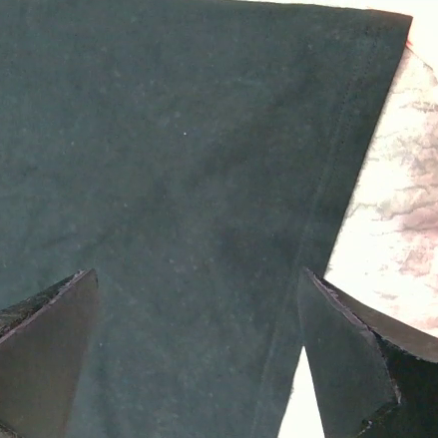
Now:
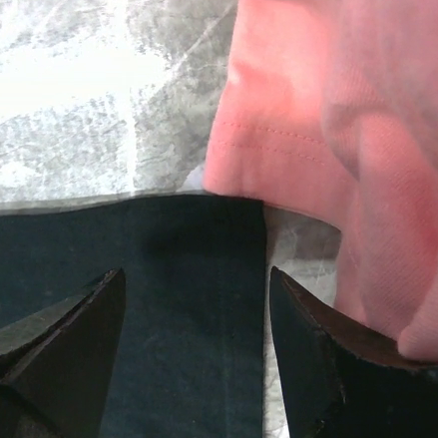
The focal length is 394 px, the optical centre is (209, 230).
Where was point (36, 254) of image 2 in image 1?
[203, 41]
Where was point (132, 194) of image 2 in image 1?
[304, 2]
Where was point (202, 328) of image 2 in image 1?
[313, 141]
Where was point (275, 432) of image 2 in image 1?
[337, 268]
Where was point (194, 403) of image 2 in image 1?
[277, 219]
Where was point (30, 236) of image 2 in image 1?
[205, 23]
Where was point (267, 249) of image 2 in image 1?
[394, 76]
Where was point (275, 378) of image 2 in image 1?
[357, 208]
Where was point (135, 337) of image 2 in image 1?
[253, 139]
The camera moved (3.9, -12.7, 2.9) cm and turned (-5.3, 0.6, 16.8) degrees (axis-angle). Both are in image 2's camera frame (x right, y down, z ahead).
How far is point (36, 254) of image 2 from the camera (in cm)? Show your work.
Match in image 1: (203, 41)
Lens distortion: small
With the camera's turn undone = (203, 41) rotated by (5.3, -0.6, -16.8) degrees = (136, 5)
Parallax in y = 5 - 254 = -249 px
Pixels from centre = 5 - 230 = -225 px
Depth = (focal length * move down - pixels from centre * move ahead) / parallax = (394 * (-12.7) - (-225) * 2.9) / (-249) = (-5003.8 - (-652.5)) / (-249) = -4351.3 / (-249) = 17.5 cm
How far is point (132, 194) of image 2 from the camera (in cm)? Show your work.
Match in image 1: (304, 2)
Lens distortion: small
With the camera's turn undone = (304, 2) rotated by (5.3, -0.6, -16.8) degrees = (226, -67)
Parallax in y = -67 - 194 = -261 px
Pixels from centre = -67 - 230 = -297 px
Depth = (focal length * move down - pixels from centre * move ahead) / parallax = (394 * (-12.7) - (-297) * 2.9) / (-261) = (-5003.8 - (-861.3)) / (-261) = -4142.5 / (-261) = 15.9 cm
